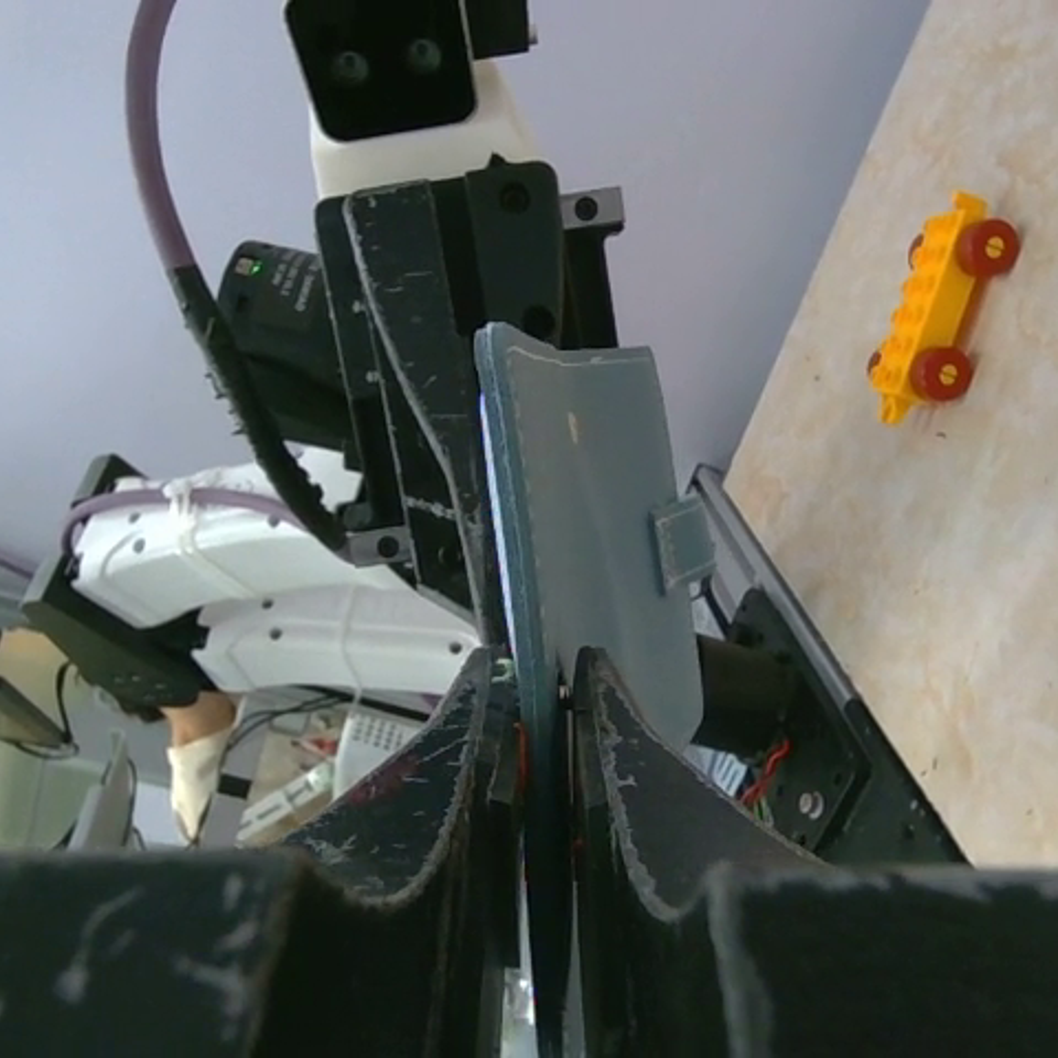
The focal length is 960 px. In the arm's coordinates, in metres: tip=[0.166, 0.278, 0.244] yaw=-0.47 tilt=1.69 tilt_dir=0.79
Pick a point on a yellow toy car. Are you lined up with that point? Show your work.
Yellow toy car: pixel (920, 373)
Going straight down, the gripper lands: right of the picture
Gap right in the picture ≈ -0.007 m
Gap up in the picture ≈ 0.330 m
Picture right, in the arm's axes = (cos(yaw), sin(yaw)) = (cos(-0.47), sin(-0.47)) = (0.892, -0.453)
Picture up, in the arm's axes = (-sin(yaw), cos(yaw)) = (0.453, 0.892)
Move = gap right × picture right + gap up × picture up = -0.007 × (0.892, -0.453) + 0.330 × (0.453, 0.892) = (0.143, 0.298) m
Goal = tip + move = (0.166, 0.278) + (0.143, 0.298) = (0.309, 0.576) m
Length of the move = √(0.143² + 0.298²) = 0.331 m
Lined up (within 0.02 m)? 0.331 ≥ 0.02, so no
